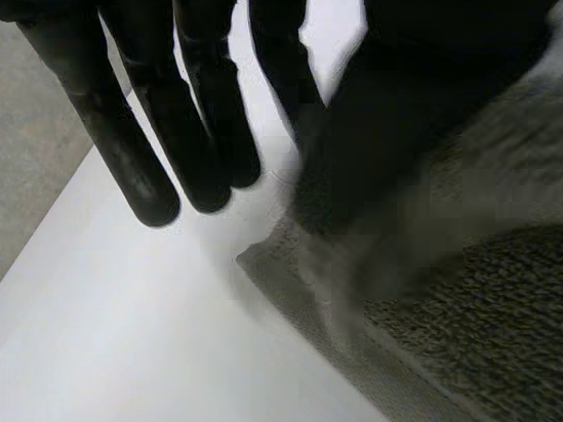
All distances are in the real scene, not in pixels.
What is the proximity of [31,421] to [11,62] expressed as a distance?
0.369 meters

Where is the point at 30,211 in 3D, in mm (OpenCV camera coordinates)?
(-312, 1, 485)

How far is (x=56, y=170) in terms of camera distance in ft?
1.604

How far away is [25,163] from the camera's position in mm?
468

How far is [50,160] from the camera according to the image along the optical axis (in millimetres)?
482

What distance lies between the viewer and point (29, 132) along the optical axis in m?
0.462

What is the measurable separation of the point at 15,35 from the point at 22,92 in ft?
0.196

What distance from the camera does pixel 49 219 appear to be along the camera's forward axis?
47.7cm

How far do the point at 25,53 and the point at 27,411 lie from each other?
37.0 centimetres

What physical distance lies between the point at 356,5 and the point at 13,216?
449 mm

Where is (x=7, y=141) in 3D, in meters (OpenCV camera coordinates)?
(-0.316, -0.080, 0.452)

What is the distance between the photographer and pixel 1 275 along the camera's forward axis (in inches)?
19.08

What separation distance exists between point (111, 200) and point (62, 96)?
173 millimetres

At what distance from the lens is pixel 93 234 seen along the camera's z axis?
1.249 feet

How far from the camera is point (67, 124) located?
1.580ft

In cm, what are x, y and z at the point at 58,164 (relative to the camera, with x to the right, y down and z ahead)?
(-27.6, -5.8, 48.9)

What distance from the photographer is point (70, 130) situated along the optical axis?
485mm

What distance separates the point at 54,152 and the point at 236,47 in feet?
0.872
